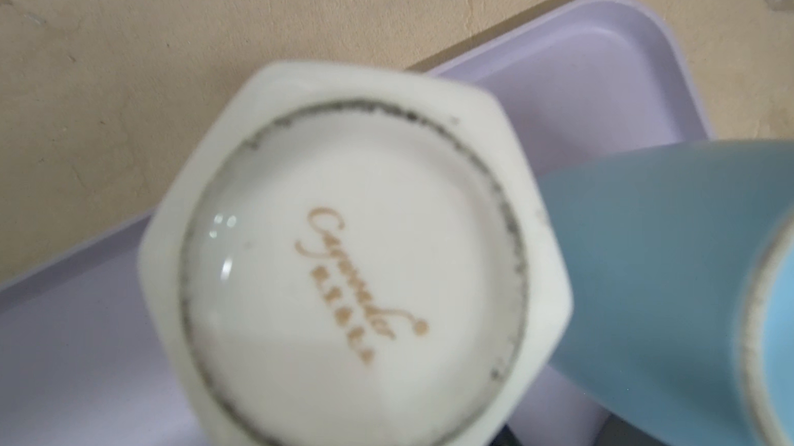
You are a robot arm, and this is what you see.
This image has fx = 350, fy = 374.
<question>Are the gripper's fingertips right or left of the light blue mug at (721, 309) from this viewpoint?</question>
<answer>Left.</answer>
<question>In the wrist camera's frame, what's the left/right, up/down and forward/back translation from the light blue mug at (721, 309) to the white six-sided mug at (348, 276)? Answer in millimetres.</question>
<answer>61 mm to the left, 6 mm up and 10 mm back.</answer>
